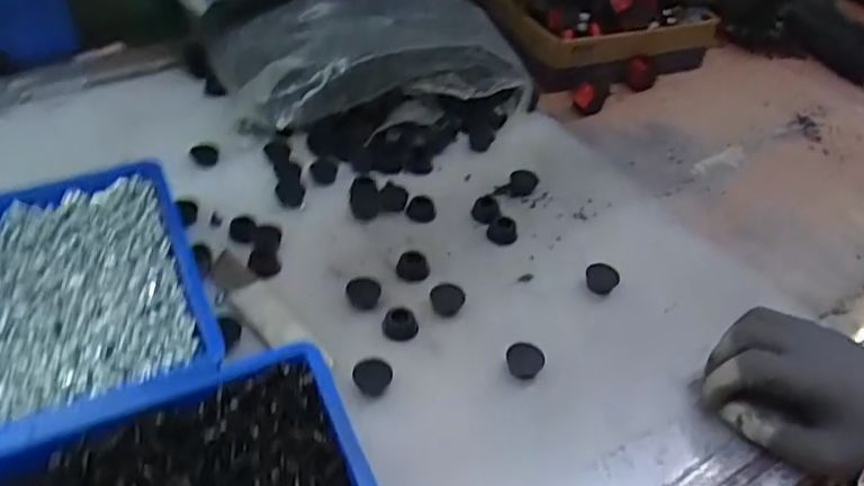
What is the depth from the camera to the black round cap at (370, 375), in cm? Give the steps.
Edge pixels: (352, 377), (392, 377)
Actual size across the view ≈ 2.6 cm
Apparent size = 392 − 352 = 40 px
Focal length ≈ 640 px
Depth = focal length × actual size ÷ apparent size = 640 × 2.6 ÷ 40 = 41.6 cm
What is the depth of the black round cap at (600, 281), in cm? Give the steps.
Edge pixels: (585, 279), (620, 279)
Actual size across the view ≈ 2.6 cm
Apparent size = 620 − 585 = 35 px
Depth = focal length × actual size ÷ apparent size = 640 × 2.6 ÷ 35 = 47.5 cm
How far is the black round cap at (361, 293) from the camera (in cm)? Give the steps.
Edge pixels: (345, 292), (381, 292)
Actual size across the view ≈ 2.6 cm
Apparent size = 381 − 345 = 36 px
Depth = focal length × actual size ÷ apparent size = 640 × 2.6 ÷ 36 = 46.2 cm
